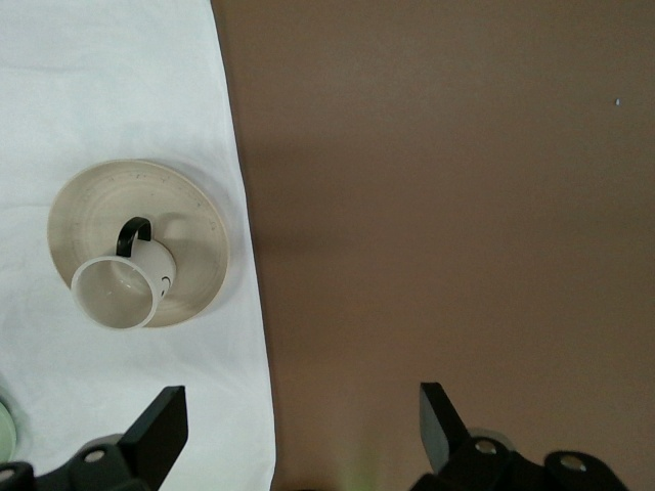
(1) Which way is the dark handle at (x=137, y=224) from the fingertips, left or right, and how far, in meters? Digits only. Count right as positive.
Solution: -0.209
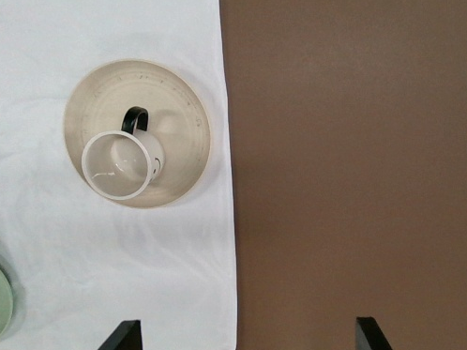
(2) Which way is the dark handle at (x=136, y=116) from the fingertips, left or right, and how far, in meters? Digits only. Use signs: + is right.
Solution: -0.175
